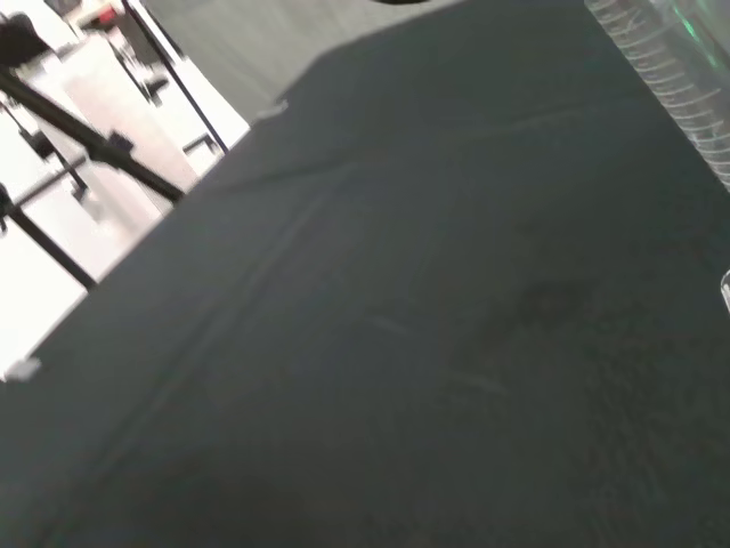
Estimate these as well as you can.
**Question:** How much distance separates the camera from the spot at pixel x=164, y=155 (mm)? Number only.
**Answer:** 2949

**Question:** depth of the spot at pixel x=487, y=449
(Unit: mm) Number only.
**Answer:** 299

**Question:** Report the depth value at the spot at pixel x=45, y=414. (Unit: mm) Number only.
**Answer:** 526

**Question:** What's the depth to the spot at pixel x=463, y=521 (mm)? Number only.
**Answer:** 277

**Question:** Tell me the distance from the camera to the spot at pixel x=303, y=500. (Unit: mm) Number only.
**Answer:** 329

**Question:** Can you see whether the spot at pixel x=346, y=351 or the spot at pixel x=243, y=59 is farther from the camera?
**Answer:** spot at pixel x=243, y=59

